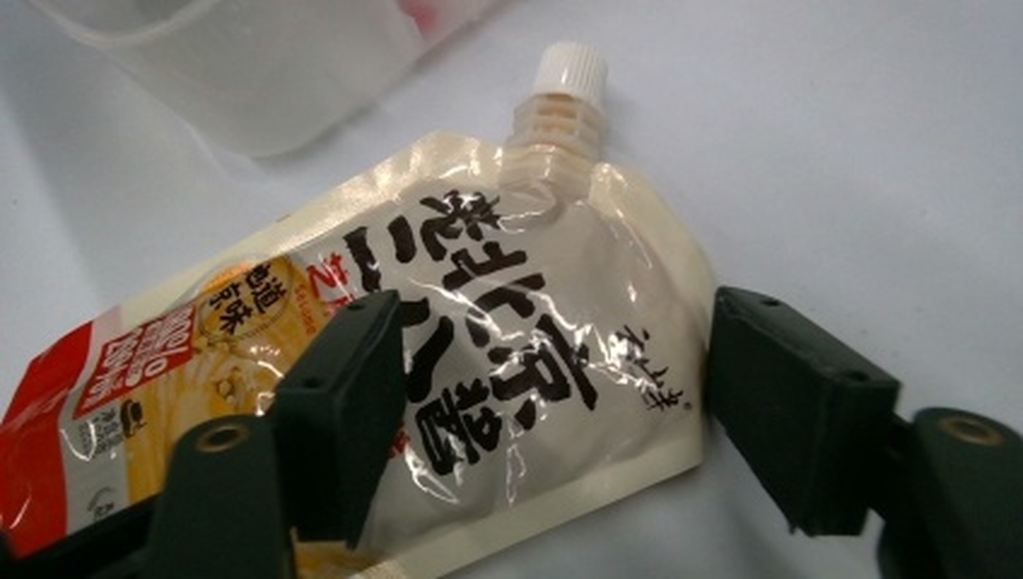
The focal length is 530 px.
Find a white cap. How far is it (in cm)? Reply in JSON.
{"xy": [573, 66], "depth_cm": 12.2}
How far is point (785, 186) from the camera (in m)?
0.119
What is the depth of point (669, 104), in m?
0.134
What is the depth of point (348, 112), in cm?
14.8
